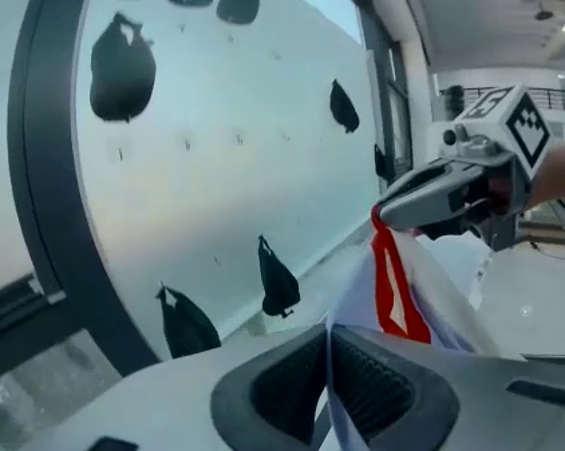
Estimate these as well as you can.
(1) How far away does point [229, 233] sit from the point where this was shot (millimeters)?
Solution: 551 mm
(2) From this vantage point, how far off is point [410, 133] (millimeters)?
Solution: 1888 mm
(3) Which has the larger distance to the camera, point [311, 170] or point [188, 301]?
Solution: point [311, 170]
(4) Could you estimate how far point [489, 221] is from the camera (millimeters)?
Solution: 134 mm
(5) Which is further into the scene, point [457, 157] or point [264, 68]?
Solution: point [264, 68]
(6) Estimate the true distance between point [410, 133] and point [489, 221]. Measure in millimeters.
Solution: 2388 mm
